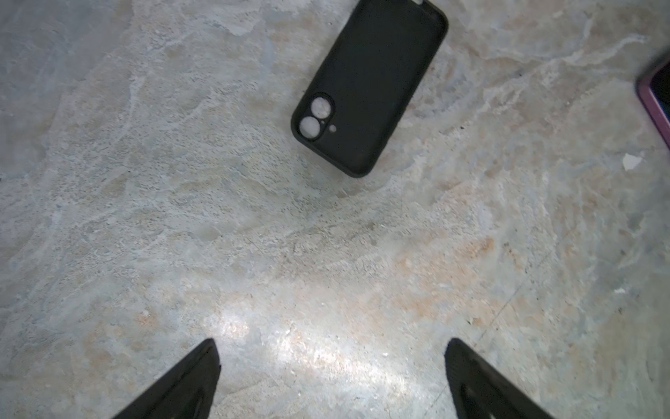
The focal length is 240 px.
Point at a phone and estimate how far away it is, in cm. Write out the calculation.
Pixel: (352, 105)
Edge pixels: (327, 54), (409, 100)
Size in pixels = √((409 - 327)² + (100 - 54)²) = 94 px
Real size ≈ 7.6 cm
Distance = focal length · real size / size in pixels = 240 · 7.6 / 94 = 19.4 cm
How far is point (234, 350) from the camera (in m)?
0.185
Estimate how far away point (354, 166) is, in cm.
19.3
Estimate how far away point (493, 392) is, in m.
0.066
